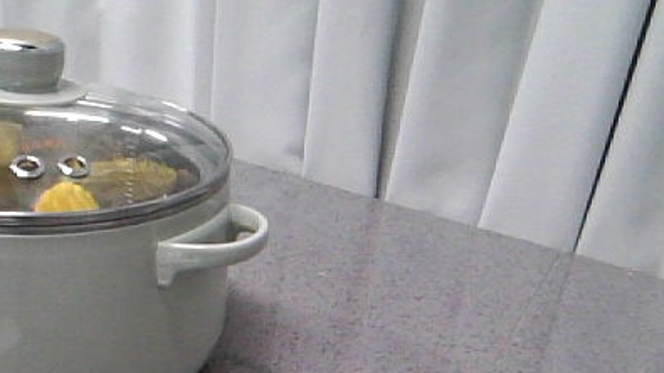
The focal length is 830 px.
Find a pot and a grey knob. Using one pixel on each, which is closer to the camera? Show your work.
Pot: pixel (12, 239), depth ≈ 37.2 cm
Grey knob: pixel (19, 61), depth ≈ 44.4 cm
Compare the depths: 37.2 < 44.4
Answer: pot
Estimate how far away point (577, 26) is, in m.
0.70
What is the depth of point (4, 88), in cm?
45.4
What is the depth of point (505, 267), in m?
0.73
